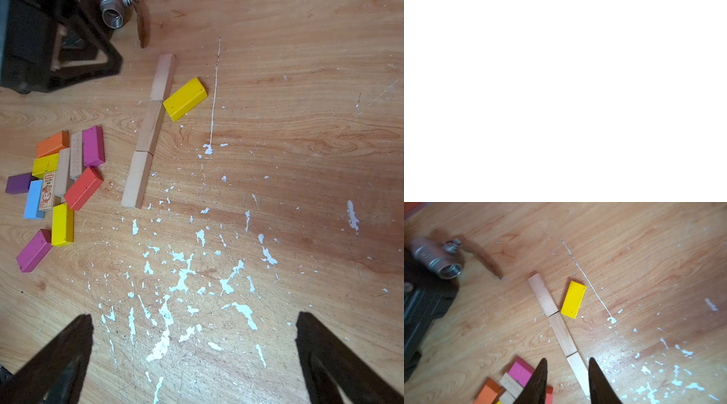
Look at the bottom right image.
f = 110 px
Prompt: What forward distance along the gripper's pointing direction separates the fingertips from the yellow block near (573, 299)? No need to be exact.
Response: 120 mm

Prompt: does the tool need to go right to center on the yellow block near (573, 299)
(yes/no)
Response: yes

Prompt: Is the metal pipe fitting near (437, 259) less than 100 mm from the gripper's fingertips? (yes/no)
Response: no

